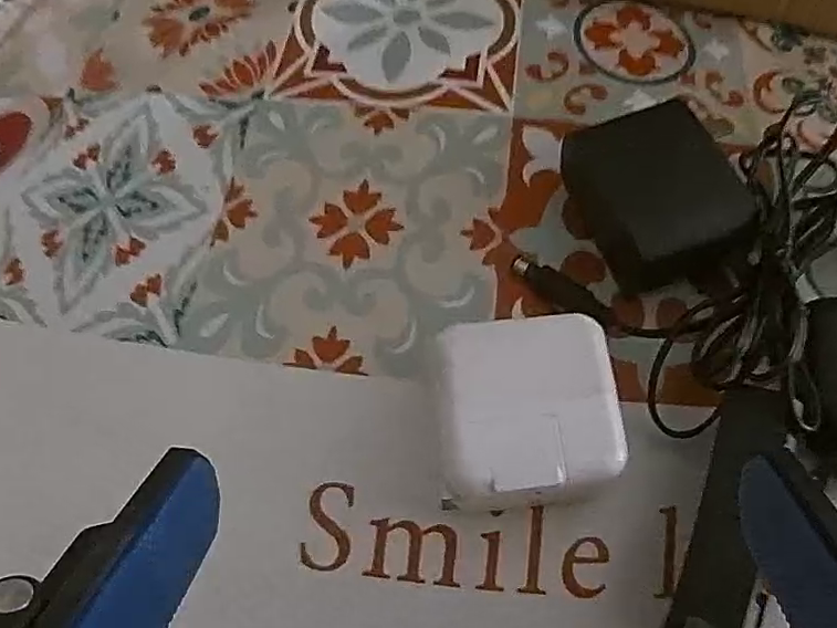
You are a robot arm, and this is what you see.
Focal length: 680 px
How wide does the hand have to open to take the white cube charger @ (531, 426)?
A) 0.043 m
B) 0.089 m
A
